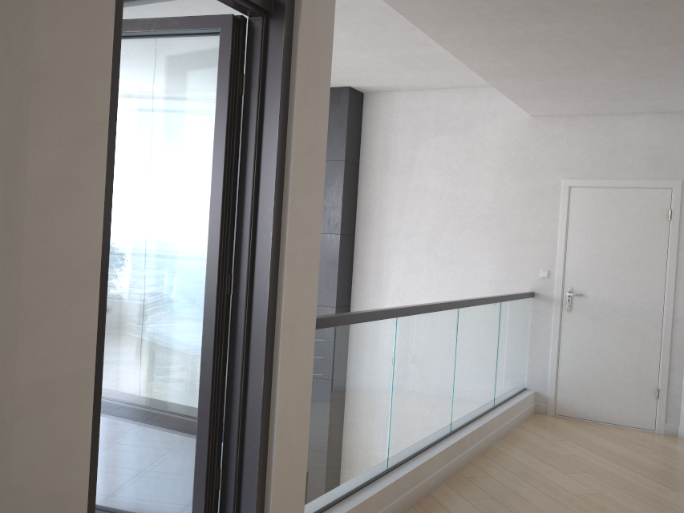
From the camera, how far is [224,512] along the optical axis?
2716mm

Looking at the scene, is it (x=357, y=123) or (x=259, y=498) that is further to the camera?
(x=357, y=123)

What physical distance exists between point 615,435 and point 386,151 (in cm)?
341

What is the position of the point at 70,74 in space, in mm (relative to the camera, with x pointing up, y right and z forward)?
(449, -673, 1761)

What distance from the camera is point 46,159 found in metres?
1.72

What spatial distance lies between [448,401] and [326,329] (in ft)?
5.90

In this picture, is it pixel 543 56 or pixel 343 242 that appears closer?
pixel 543 56

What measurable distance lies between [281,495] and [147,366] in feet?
2.39

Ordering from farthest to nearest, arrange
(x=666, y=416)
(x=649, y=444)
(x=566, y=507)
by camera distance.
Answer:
(x=666, y=416), (x=649, y=444), (x=566, y=507)

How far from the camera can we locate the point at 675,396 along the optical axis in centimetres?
593

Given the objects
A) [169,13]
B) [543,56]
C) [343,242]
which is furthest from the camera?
[343,242]

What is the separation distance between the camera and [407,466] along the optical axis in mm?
3997

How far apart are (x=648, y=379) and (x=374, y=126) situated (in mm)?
3526

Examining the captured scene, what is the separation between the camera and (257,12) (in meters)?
2.61

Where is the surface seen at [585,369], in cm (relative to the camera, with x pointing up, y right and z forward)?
(-99, 215, 627)

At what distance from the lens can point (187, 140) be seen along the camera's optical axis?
2737 millimetres

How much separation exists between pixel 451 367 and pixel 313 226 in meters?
2.21

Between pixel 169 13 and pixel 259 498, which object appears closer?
pixel 259 498

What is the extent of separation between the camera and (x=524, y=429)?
5.84 m

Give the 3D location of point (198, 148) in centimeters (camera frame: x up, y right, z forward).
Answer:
(41, -55, 272)

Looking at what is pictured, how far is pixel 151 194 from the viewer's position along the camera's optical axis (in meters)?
2.79

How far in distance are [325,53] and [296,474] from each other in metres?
1.69

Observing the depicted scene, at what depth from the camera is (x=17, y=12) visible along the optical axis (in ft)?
4.68
